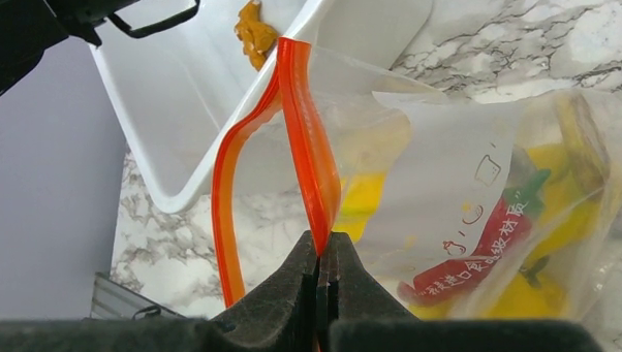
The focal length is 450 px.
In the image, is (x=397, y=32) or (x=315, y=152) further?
(x=397, y=32)

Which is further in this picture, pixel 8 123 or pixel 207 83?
pixel 8 123

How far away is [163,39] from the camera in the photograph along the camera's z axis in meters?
0.628

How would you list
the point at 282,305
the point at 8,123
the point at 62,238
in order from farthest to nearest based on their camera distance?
the point at 62,238 → the point at 8,123 → the point at 282,305

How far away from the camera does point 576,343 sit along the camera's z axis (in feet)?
0.104

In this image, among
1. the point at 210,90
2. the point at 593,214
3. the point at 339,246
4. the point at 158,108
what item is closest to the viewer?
the point at 339,246

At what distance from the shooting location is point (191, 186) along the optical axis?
1.225 ft

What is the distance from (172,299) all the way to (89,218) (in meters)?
0.255

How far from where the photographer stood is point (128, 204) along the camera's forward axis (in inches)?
29.95

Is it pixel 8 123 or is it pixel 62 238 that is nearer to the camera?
pixel 8 123

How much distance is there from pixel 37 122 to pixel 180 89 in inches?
11.99

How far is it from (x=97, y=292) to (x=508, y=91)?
0.751 m

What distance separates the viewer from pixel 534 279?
269 millimetres

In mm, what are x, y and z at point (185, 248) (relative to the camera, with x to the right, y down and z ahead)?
(-173, 101, 636)

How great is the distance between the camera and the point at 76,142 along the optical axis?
0.767 m

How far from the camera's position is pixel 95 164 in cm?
79.2

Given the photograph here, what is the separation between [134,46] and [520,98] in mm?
460

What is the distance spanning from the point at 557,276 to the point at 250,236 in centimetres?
35.4

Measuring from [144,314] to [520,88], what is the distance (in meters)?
0.593

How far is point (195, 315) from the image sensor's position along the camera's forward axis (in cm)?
62.4

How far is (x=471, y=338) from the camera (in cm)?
3.2

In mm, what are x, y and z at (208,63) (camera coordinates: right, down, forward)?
(-139, -153, 625)

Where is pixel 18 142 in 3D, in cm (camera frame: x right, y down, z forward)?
(-44.0, -4.9, 70.6)
